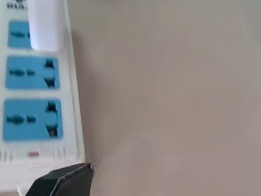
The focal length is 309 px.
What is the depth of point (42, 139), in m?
0.190
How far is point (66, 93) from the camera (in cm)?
21.6
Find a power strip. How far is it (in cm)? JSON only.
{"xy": [33, 95], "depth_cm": 20.6}
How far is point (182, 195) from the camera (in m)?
0.226
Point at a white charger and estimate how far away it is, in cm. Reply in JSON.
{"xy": [43, 7], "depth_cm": 21.0}
